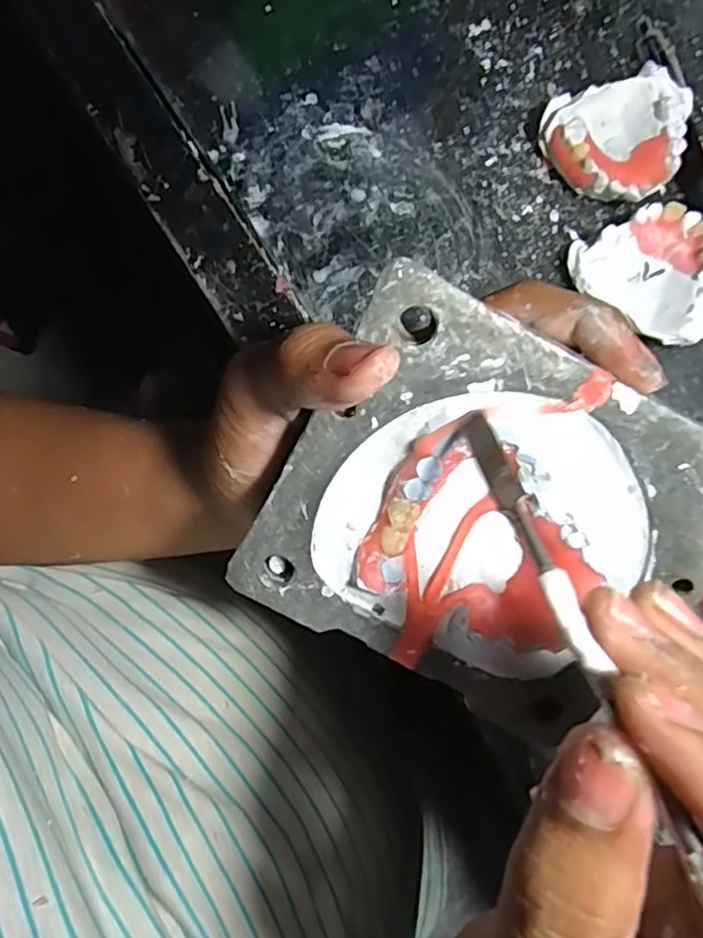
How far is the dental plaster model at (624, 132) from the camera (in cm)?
30.1
